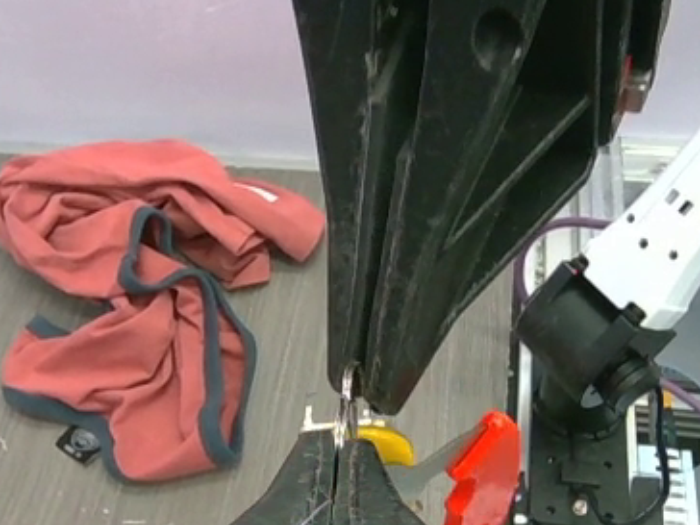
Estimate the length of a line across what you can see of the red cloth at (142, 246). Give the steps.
True size ≈ 26.6 cm
Edges: (76, 424), (182, 142)
Size in the image = √((182 − 76)² + (424 − 142)²) = 301 px
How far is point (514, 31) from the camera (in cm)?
12.0
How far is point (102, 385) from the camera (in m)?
0.588
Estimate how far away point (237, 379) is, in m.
0.608
